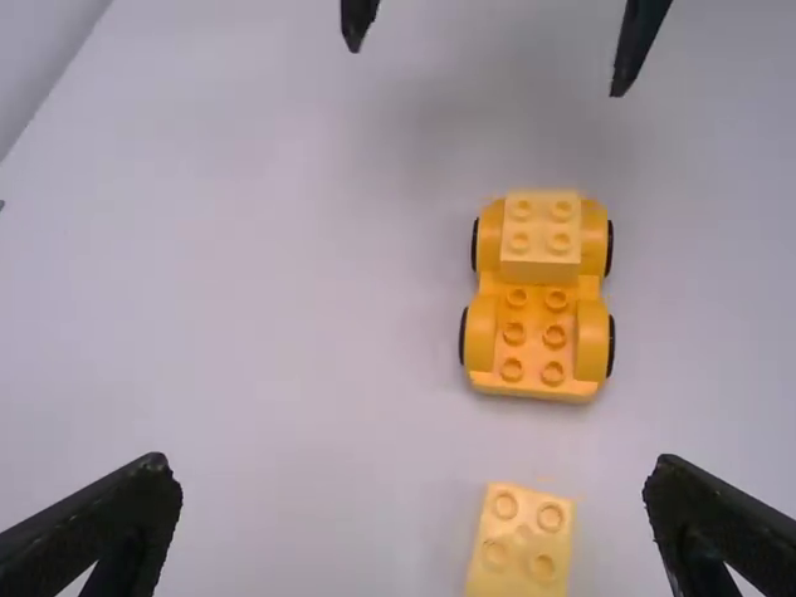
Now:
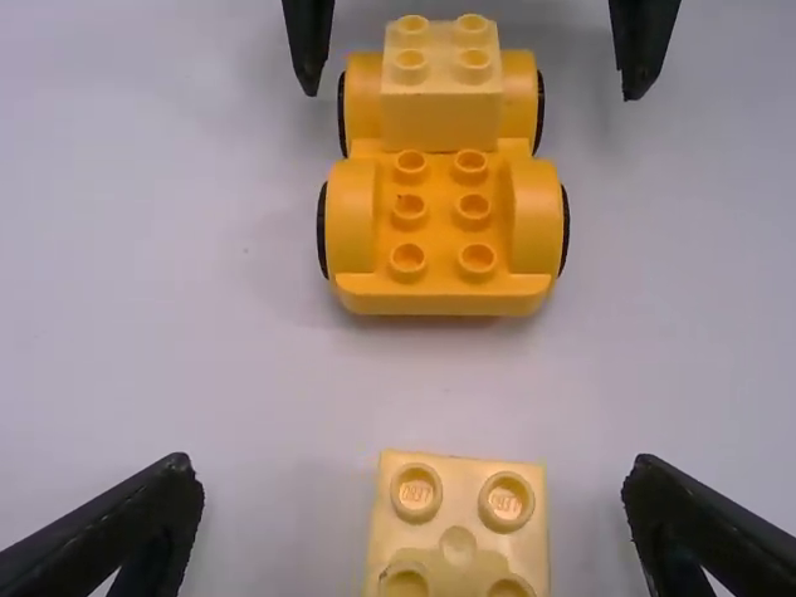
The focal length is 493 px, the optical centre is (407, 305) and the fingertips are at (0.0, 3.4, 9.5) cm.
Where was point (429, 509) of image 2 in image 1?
[510, 514]
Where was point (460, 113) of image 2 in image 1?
[551, 271]
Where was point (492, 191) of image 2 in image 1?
[567, 322]
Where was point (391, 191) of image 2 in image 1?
[504, 318]
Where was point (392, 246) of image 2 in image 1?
[503, 357]
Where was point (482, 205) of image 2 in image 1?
[559, 333]
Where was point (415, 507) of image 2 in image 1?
[503, 512]
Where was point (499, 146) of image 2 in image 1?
[579, 281]
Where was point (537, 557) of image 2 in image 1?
[563, 547]
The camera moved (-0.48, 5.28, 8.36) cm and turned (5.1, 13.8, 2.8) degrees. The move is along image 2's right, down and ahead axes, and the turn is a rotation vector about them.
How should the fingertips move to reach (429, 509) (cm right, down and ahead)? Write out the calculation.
Match in image 1: (510, 514)
Lens distortion: small
Corrected for the turn = (510, 514) rotated by (-5.1, -13.8, -2.8) degrees = (403, 560)
Disparity in y = 560 - 509 = 51 px
Pixels from centre = 560 - 305 = 255 px
Depth = (focal length * move down - pixels from centre * move ahead) / disparity = (493 * 5.28 - 255 * 8.36) / 51 = (2603.04 - 2131.8) / 51 = 471.24 / 51 = 9.2 cm
Right of the camera = (x - centre x) * depth / focal length = (429 - 407) * 9.2 / 493 = 0.4 cm
Down from the camera = (y - centre y) * depth / focal length = (509 - 305) * 9.2 / 493 = 3.8 cm
Offset = (right, down, depth) - fingertips = (0.4, 3.8, 9.2) - (0.0, 3.4, 9.5) = (0.4, 0.4, -0.3) cm
Between the fingers? yes
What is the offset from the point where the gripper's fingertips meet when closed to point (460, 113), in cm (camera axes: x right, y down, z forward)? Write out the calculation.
Match in image 1: (551, 271)
Lens distortion: small
Corrected for the turn = (551, 271) rotated by (-5.1, -13.8, -2.8) degrees = (427, 312)
Disparity in y = 312 - 113 = 199 px
Pixels from centre = 312 - 305 = 7 px
Depth = (focal length * move down - pixels from centre * move ahead) / disparity = (493 * 5.28 - 7 * 8.36) / 199 = (2603.04 - 58.52) / 199 = 2544.52 / 199 = 12.8 cm
Right of the camera = (x - centre x) * depth / focal length = (460 - 407) * 12.8 / 493 = 1.4 cm
Down from the camera = (y - centre y) * depth / focal length = (113 - 305) * 12.8 / 493 = -5.0 cm
Offset = (right, down, depth) - fingertips = (1.4, -5.0, 12.8) - (0.0, 3.4, 9.5) = (1.4, -8.4, 3.3) cm
Between the fingers? no
